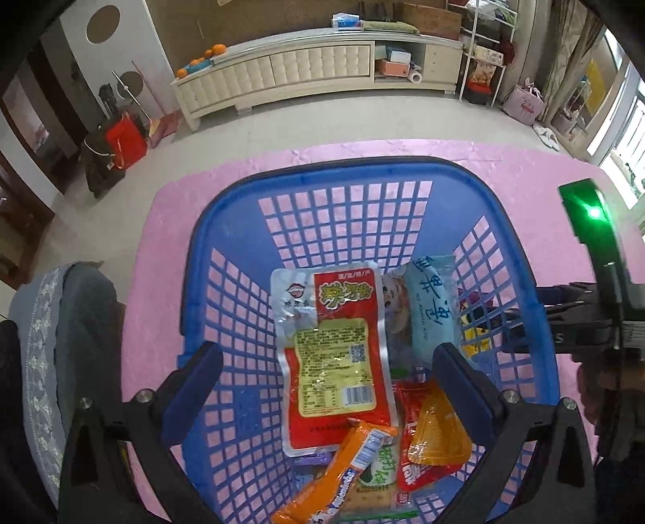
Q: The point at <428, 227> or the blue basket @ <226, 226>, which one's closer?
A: The blue basket @ <226, 226>
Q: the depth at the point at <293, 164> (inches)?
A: Around 12.4 inches
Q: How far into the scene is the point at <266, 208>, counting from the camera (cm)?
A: Around 15.7 centimeters
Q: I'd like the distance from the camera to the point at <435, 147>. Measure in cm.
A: Around 31.4 centimeters
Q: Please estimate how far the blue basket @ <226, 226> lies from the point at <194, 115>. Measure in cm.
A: Around 150.6 centimeters
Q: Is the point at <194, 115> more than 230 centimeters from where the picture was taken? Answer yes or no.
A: No
